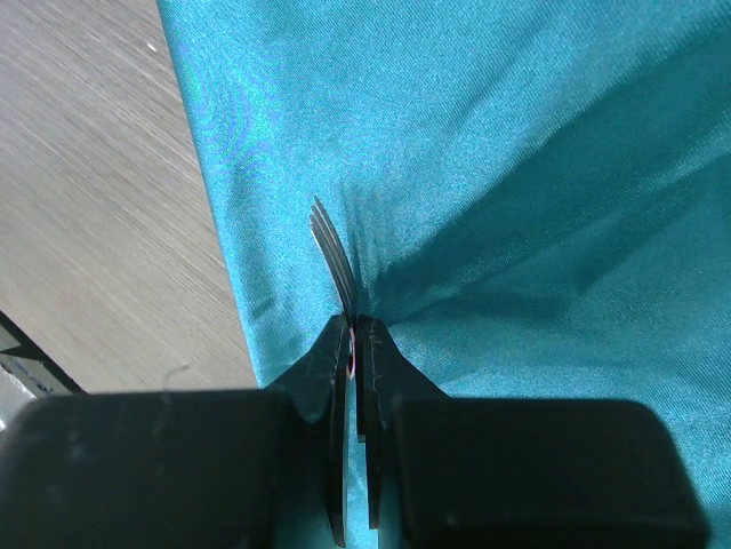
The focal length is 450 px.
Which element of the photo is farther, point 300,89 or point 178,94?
point 178,94

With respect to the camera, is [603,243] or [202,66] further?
[202,66]

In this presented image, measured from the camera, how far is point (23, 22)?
0.611 ft

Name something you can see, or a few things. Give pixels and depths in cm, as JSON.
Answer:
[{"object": "fork", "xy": [331, 246], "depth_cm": 14.7}]

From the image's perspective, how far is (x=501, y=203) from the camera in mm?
113

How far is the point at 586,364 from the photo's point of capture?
124 millimetres

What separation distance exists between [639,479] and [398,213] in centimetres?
10.5

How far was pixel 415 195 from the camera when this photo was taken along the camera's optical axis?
0.124 m

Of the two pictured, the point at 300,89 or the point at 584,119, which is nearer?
the point at 584,119

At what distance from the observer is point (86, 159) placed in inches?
8.42

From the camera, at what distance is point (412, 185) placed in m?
0.123

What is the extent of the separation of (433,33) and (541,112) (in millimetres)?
30

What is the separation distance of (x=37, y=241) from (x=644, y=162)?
350 mm

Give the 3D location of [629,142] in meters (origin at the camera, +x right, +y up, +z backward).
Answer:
(0.054, 0.027, -0.092)

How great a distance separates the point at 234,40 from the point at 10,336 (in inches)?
20.14

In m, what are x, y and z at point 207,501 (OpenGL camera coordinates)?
(-0.011, -0.016, -0.032)

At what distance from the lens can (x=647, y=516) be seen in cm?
2.9

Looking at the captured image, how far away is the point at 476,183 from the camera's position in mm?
114
